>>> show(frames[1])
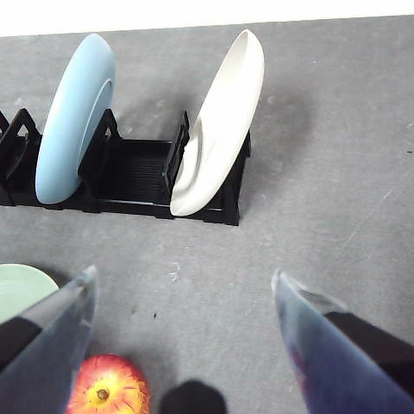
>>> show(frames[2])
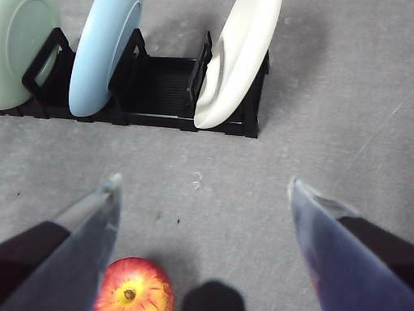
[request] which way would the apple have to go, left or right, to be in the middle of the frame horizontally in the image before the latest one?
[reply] Right
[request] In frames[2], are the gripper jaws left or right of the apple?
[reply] Right
